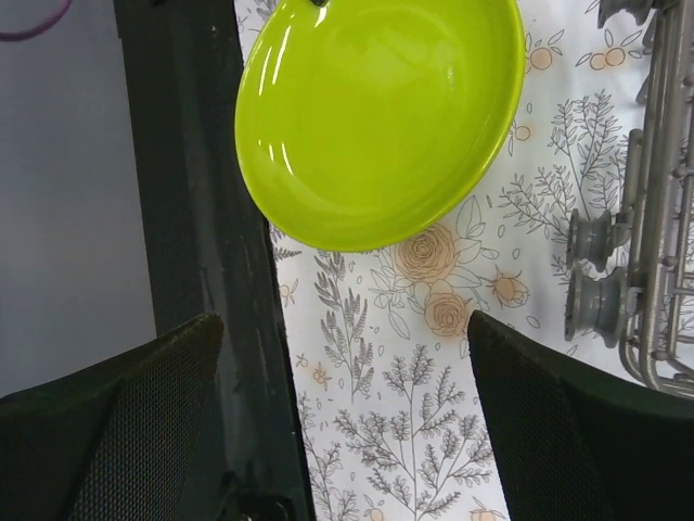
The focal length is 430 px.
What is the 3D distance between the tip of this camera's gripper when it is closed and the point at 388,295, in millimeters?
128

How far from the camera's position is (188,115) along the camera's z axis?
346mm

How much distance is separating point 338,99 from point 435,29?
58mm

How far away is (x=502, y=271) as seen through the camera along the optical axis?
0.808 feet

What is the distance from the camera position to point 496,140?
16.2cm

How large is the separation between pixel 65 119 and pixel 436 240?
384mm

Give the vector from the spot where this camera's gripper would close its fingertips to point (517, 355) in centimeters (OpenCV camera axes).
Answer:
(4.3, 0.3, -4.6)

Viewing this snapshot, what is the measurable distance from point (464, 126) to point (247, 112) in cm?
11.6

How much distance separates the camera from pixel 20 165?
17.34 inches

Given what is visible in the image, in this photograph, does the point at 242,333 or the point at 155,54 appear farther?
the point at 155,54

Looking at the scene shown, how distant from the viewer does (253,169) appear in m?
0.227

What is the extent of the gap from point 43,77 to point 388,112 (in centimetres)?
40.9

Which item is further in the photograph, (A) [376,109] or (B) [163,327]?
(B) [163,327]

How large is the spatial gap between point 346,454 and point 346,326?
0.085 meters

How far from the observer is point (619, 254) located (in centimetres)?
22.3

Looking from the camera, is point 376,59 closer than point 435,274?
Yes

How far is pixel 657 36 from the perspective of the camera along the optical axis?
15.5cm

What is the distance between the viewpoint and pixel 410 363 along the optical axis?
0.876 feet

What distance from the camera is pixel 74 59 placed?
1.340ft

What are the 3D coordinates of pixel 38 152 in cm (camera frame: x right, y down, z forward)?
(-31.4, -11.4, 42.8)

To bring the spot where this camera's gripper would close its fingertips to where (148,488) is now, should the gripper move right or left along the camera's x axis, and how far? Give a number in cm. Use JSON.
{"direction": "left", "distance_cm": 4.3}

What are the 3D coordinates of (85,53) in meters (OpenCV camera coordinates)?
(-0.250, -0.202, 0.402)

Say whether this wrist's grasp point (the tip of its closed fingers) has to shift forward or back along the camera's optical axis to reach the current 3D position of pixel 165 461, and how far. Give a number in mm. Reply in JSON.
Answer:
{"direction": "back", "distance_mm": 46}

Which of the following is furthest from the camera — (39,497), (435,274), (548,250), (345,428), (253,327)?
(253,327)

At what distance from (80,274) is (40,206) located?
0.307 feet

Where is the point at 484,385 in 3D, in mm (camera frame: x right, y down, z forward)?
(42, 37, 129)

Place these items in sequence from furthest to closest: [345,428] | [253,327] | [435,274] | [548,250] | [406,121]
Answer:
[253,327], [345,428], [435,274], [548,250], [406,121]
